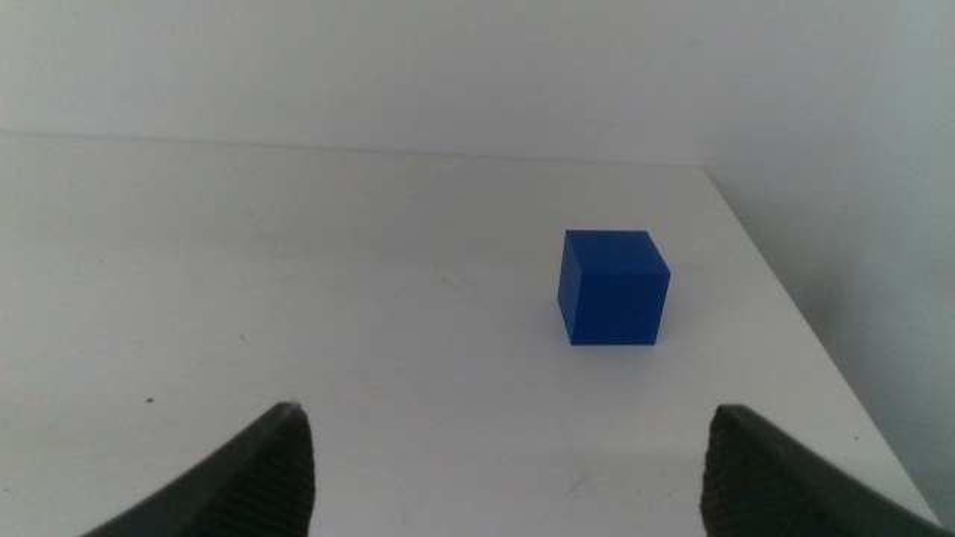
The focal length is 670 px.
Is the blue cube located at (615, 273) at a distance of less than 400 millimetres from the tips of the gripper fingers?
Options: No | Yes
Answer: Yes
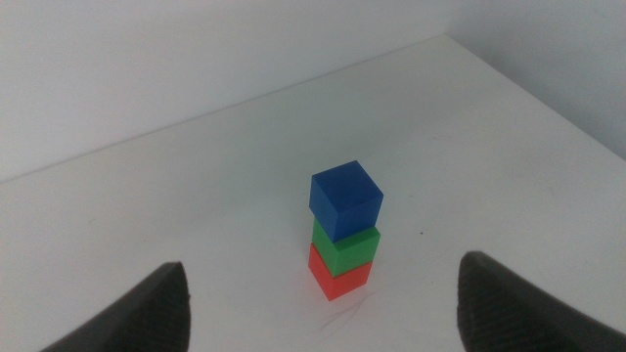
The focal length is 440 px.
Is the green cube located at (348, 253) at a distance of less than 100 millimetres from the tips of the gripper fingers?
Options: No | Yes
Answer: No
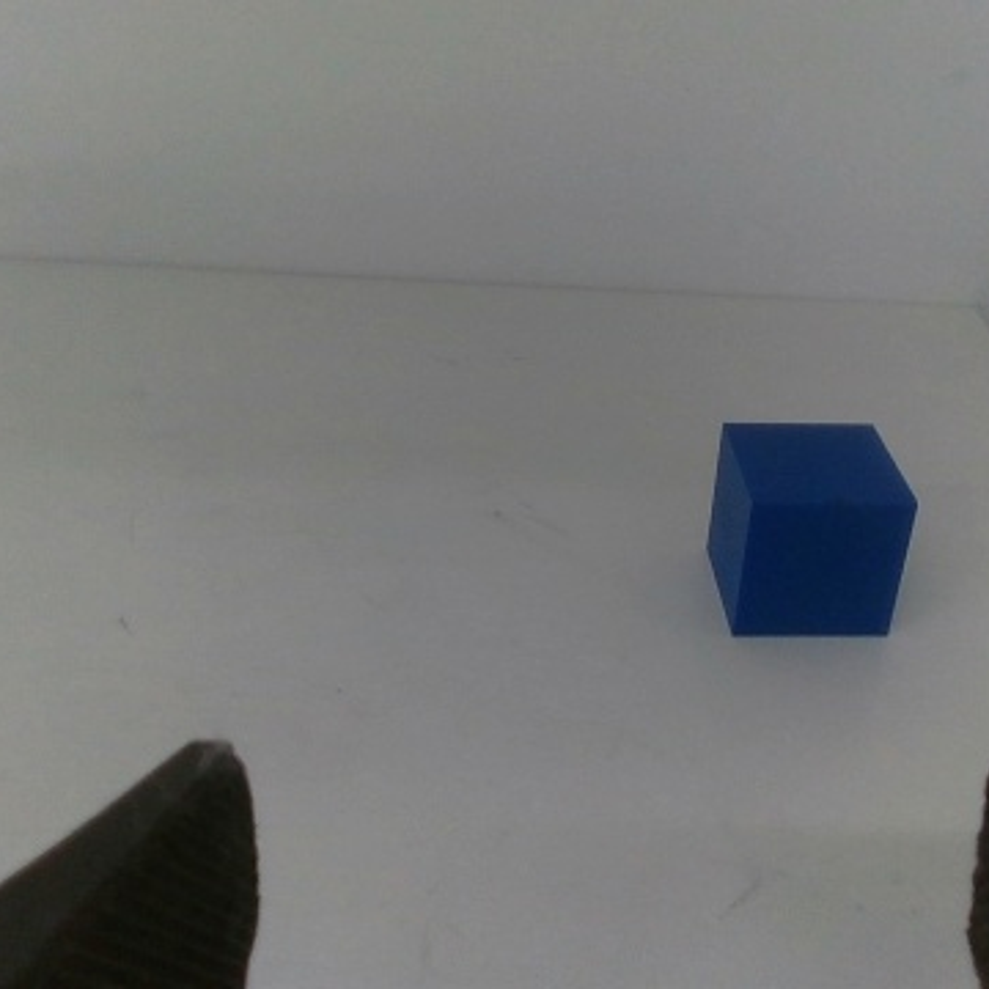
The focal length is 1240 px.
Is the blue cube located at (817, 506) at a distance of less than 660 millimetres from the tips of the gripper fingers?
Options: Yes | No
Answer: Yes
